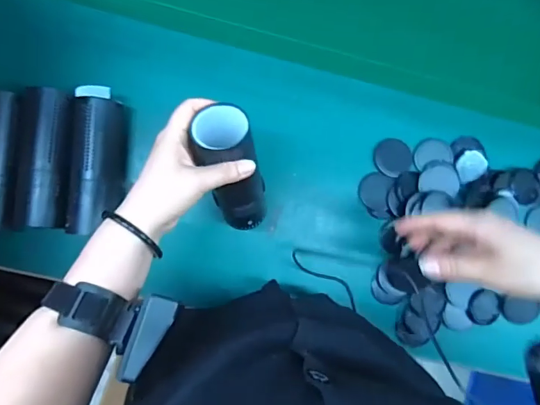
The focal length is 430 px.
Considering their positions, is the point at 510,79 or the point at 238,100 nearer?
the point at 238,100

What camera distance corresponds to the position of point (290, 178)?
57.8 cm

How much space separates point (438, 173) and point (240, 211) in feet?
0.895

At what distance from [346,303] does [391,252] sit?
0.090 m

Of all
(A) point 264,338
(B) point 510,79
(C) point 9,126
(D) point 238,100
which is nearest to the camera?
(A) point 264,338

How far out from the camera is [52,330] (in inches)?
12.79

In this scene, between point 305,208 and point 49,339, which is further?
point 305,208

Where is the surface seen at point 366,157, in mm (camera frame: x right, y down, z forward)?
(132, -62, 584)

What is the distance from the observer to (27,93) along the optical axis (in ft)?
1.725

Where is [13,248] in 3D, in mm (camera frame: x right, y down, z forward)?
(-297, 54, 520)

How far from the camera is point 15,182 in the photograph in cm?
52.2

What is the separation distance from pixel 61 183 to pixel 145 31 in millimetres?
246

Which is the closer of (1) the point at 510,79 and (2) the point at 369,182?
(2) the point at 369,182

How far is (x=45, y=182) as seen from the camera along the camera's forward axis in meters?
0.524

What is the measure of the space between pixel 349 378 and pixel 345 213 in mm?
340

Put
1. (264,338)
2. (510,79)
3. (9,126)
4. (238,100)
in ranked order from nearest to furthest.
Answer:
(264,338), (9,126), (238,100), (510,79)

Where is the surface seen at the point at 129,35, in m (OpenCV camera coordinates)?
(-0.195, -0.232, 0.621)

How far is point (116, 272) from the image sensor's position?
1.194 feet

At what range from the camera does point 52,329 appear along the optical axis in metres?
0.326

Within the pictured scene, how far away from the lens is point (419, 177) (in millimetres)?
568

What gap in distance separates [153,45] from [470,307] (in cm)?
56.4

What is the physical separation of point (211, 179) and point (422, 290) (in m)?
0.342

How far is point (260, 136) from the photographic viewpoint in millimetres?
592
